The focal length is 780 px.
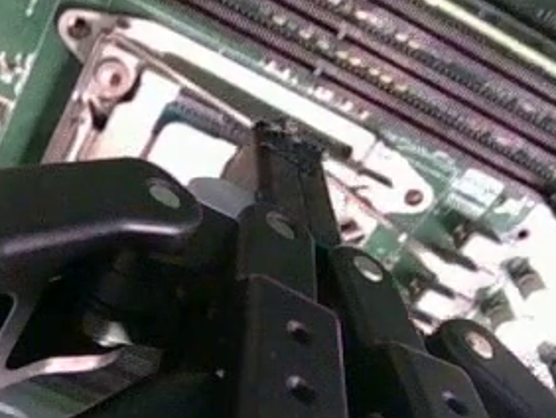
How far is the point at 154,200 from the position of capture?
0.109 m

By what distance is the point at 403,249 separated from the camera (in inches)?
8.45

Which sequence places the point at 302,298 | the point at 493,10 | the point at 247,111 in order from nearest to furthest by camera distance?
the point at 302,298, the point at 493,10, the point at 247,111

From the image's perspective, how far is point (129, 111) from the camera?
0.606 ft

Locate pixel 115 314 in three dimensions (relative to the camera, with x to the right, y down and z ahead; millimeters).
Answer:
(-22, 15, 106)

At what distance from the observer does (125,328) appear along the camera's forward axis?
4.20 inches

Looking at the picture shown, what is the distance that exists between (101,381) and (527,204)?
0.132 m

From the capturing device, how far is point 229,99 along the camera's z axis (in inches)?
7.43

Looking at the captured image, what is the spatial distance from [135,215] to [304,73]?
0.294 feet

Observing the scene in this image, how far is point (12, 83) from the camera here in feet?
0.620

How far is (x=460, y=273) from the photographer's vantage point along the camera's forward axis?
0.211 metres

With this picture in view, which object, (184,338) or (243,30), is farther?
(243,30)

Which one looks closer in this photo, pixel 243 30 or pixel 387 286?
pixel 387 286

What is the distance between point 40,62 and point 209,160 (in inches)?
1.87

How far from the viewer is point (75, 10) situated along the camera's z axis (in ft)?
0.584

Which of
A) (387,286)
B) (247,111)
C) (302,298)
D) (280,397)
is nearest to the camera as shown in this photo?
(280,397)

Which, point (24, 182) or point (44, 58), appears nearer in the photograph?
point (24, 182)

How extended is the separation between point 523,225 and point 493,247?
1.1 centimetres

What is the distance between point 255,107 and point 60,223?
10.2cm

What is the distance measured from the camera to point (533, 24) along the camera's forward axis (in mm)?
182

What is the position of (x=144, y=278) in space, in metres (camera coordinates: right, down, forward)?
(-0.018, 0.010, 0.107)

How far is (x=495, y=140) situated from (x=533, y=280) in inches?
1.72

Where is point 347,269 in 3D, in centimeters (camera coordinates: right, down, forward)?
(1.1, 0.9, 12.3)
